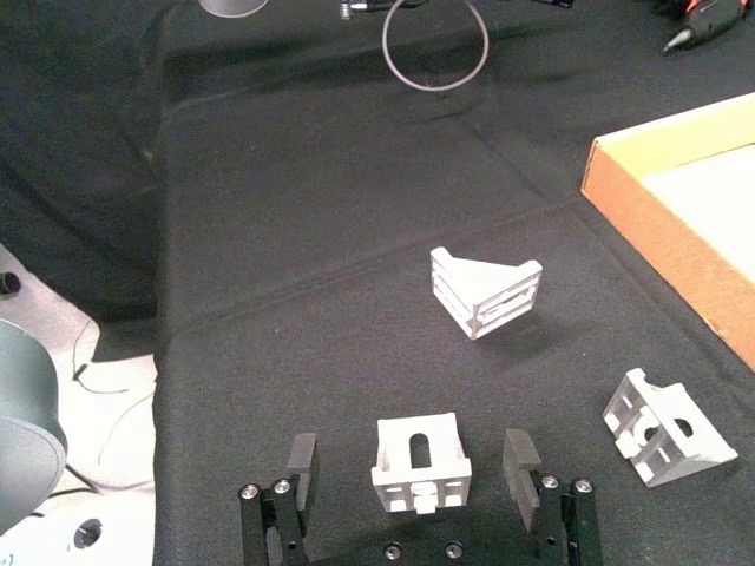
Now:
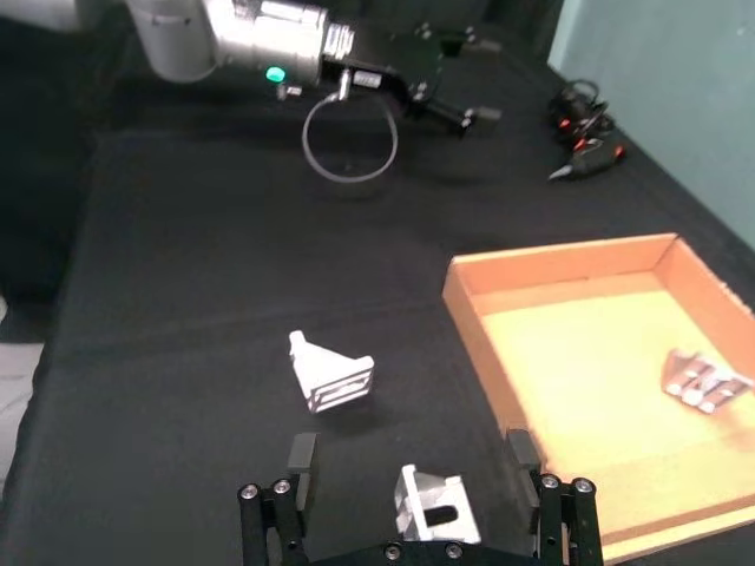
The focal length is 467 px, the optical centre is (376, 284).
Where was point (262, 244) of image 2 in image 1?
[360, 178]
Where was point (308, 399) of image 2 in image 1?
[466, 323]
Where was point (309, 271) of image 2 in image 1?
[420, 195]
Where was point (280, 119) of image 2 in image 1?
[341, 56]
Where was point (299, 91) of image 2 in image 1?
[364, 6]
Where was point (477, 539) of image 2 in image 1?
[733, 453]
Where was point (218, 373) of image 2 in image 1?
[352, 315]
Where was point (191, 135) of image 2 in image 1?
[253, 90]
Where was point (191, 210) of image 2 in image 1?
[274, 160]
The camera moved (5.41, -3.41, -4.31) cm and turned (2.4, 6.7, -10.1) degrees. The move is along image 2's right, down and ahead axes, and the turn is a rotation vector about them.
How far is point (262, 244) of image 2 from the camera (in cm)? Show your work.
Same point in image 1: (360, 178)
Lens distortion: small
Corrected for the turn = (360, 178) rotated by (-2.4, -6.7, 10.1) degrees = (323, 192)
Parallax in x = 323 - 262 = 61 px
Pixels from centre = 323 - 376 = -53 px
Depth = (focal length * move right - pixels from centre * move ahead) / parallax = (467 * 5.41 - (-53) * (-4.31)) / 61 = (2526.47 - 228.43) / 61 = 2298.04 / 61 = 37.7 cm
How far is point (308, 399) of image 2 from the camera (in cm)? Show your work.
Same point in image 1: (466, 323)
Lens distortion: small
Corrected for the turn = (466, 323) rotated by (-2.4, -6.7, 10.1) degrees = (401, 352)
Parallax in x = 401 - 308 = 93 px
Pixels from centre = 401 - 376 = 25 px
Depth = (focal length * move right - pixels from centre * move ahead) / parallax = (467 * 5.41 - 25 * (-4.31)) / 93 = (2526.47 - (-107.75)) / 93 = 2634.22 / 93 = 28.3 cm
